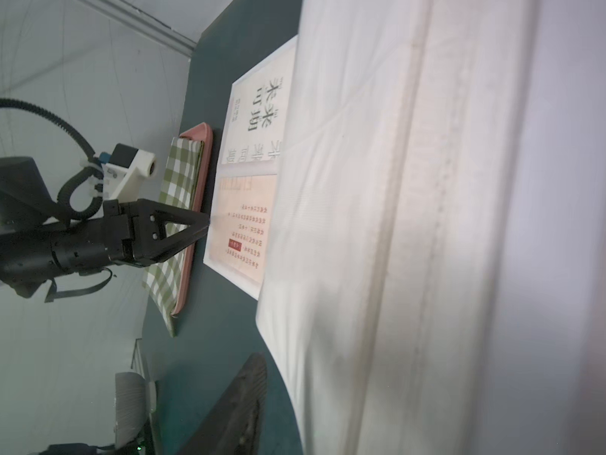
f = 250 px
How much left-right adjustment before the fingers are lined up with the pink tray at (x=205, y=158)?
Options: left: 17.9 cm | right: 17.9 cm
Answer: left: 17.9 cm
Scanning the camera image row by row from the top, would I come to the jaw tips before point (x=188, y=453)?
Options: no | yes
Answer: yes
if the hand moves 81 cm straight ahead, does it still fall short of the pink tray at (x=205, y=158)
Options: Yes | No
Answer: No
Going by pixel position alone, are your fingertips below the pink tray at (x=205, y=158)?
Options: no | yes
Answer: yes
